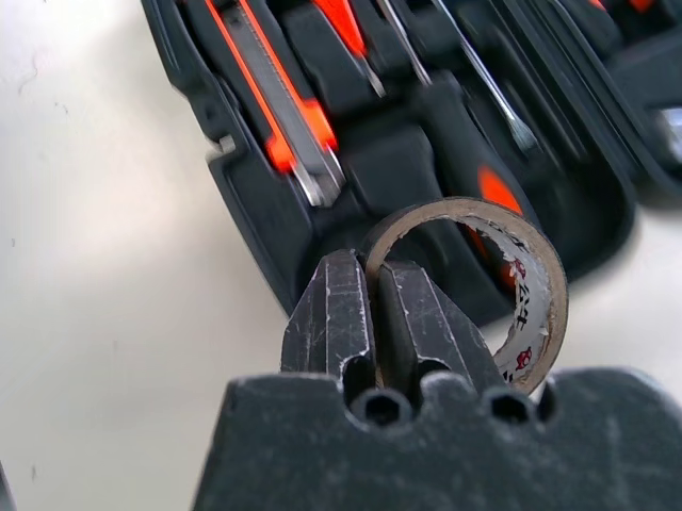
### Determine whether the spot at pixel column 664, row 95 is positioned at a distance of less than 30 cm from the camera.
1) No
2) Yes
2

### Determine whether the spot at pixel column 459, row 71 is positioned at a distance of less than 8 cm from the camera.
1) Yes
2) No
2

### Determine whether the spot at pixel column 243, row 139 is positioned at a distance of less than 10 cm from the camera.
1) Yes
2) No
2

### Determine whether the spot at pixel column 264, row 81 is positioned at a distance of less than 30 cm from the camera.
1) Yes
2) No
1

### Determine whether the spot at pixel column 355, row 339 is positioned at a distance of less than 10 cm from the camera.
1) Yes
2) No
1

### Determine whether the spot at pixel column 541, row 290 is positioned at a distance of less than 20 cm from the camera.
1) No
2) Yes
2

